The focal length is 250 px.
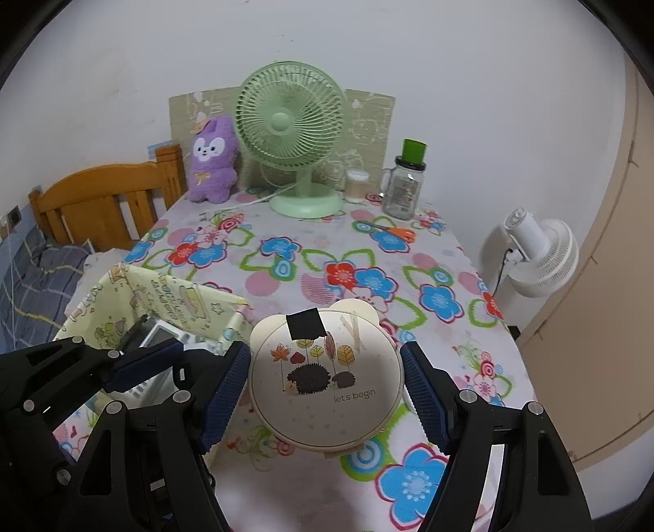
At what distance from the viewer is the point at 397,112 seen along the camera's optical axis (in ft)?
1.682

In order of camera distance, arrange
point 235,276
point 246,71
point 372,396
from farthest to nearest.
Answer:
point 246,71 → point 235,276 → point 372,396

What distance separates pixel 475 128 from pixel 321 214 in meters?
0.507

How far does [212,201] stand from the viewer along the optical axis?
1.824 feet

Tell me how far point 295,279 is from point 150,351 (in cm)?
27.7

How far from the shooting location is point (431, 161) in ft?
1.954

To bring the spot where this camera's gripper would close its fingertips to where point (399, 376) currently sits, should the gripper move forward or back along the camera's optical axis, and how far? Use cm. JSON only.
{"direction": "back", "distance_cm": 2.6}

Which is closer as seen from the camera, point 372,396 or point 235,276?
point 372,396

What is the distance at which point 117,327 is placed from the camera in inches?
9.21

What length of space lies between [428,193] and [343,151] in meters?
0.277

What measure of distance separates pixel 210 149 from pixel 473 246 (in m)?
0.871

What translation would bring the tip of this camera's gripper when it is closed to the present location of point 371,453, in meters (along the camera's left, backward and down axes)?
(-0.046, -0.076, 0.136)

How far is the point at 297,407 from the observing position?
0.099 metres

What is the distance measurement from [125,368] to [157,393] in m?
0.165

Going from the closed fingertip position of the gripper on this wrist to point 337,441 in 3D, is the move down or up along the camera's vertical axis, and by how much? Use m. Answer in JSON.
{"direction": "down", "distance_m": 0.029}

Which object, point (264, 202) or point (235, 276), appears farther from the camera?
point (264, 202)

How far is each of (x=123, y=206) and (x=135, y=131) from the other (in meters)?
0.272

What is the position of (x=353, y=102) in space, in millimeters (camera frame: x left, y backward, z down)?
(-69, -502, -436)

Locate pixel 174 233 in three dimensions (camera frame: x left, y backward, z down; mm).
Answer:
(316, -454, -97)

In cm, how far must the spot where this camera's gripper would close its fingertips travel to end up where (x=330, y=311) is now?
2.0

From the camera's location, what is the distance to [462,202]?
67.2 cm

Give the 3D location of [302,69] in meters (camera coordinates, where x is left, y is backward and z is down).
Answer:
(0.037, -0.302, -0.343)

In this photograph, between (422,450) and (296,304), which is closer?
(422,450)

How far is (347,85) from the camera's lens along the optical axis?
47.1 cm

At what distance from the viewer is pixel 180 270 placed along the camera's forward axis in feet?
1.233

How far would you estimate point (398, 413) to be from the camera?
240mm

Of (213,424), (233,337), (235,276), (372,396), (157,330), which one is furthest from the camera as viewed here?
(235,276)
